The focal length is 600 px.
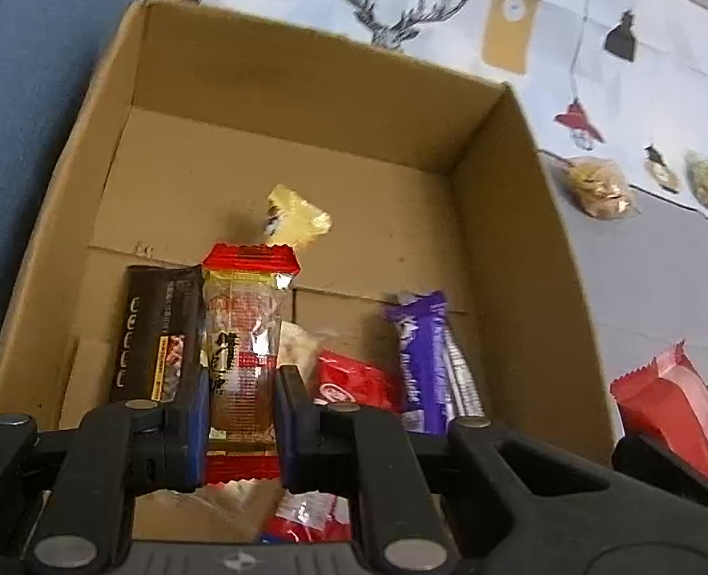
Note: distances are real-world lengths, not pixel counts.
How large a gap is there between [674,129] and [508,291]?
53.1 cm

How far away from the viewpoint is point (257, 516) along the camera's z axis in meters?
0.294

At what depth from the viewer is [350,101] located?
42.0 cm

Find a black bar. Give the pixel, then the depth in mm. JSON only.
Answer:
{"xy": [158, 341], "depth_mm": 303}

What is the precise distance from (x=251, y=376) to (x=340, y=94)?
1.023ft

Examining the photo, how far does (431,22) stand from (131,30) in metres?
0.425

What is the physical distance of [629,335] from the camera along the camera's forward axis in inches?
20.05

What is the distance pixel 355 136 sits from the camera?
0.448 meters

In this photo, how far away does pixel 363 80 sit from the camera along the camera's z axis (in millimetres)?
406

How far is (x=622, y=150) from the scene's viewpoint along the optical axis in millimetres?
678

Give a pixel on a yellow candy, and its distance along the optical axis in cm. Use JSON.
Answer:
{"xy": [298, 217], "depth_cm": 34.3}

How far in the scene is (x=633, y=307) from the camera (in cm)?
53.0

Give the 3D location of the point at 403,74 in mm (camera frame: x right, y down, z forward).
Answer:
(38, -148, 401)

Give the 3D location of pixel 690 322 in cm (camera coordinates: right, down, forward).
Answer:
(35.6, 4.3, 55.4)

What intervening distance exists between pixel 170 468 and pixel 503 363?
0.312 metres

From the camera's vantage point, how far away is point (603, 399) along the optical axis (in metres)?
0.289

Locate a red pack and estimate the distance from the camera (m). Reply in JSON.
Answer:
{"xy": [354, 381], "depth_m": 0.349}

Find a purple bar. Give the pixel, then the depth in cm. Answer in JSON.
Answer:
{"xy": [430, 365], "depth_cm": 34.2}

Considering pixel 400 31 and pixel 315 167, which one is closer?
pixel 315 167

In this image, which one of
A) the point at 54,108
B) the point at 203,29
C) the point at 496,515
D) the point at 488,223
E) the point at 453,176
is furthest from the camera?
the point at 453,176

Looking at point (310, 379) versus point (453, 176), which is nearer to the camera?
point (310, 379)

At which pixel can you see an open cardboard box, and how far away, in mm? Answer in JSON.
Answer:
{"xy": [502, 197], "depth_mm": 409}
